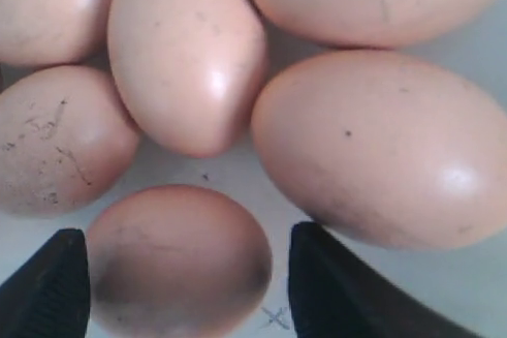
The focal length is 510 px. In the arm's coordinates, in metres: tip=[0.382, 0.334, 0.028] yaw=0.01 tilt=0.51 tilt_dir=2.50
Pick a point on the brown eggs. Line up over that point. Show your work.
Brown eggs: pixel (177, 271)
Where the gripper would land: (187, 264)
Gap right in the image ≈ 0.001 m
Gap up in the image ≈ 0.002 m
Image right, in the arm's axes = (cos(yaw), sin(yaw)) = (cos(0.01), sin(0.01)) = (1.000, 0.010)
Image up, in the arm's axes = (-sin(yaw), cos(yaw)) = (-0.010, 1.000)
Move = gap right × image right + gap up × image up = 0.001 × (1.000, 0.010) + 0.002 × (-0.010, 1.000) = (0.001, 0.002) m
Goal = tip + move = (0.382, 0.334) + (0.001, 0.002) = (0.383, 0.336) m
Distance to move = √(0.001² + 0.002²) = 0.002 m
Lined up before moving (within 0.02 m)? 0.002 < 0.02, so yes
